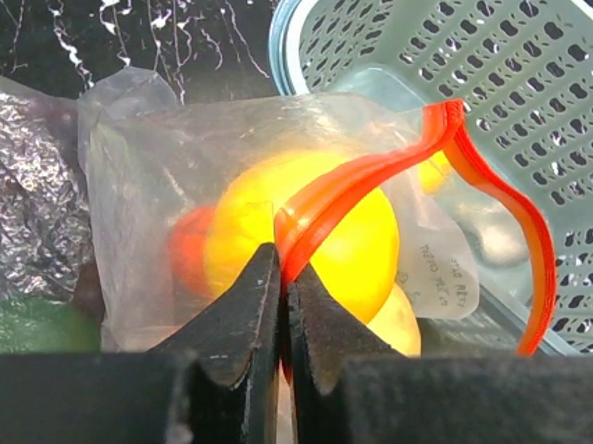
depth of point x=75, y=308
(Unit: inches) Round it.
13 in
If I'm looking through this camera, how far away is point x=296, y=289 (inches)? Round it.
4 in
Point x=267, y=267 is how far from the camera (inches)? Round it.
5 in
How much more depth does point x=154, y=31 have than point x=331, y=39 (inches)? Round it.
3 in
